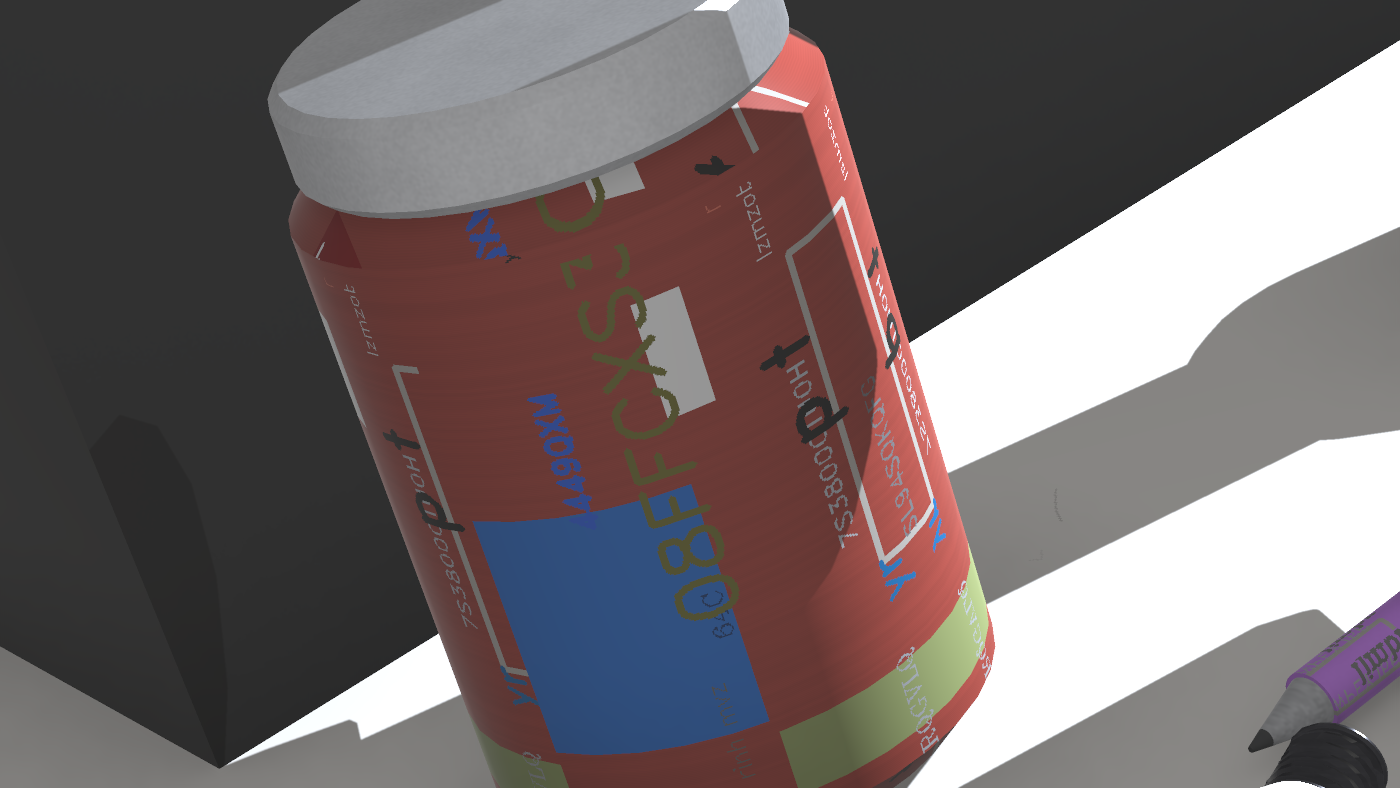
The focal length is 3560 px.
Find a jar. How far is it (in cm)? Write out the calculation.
Pixel: (636, 388)
Edge pixels: (377, 467), (899, 313)
Apparent span = √((899 - 377)² + (467 - 313)²) = 544 px
Physical span ≈ 7.8 cm
Depth = focal length × physical span / apparent span = 3560 × 7.8 / 544 = 51.0 cm
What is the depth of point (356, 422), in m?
0.589
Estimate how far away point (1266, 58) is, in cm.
69.5
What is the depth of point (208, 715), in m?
0.582
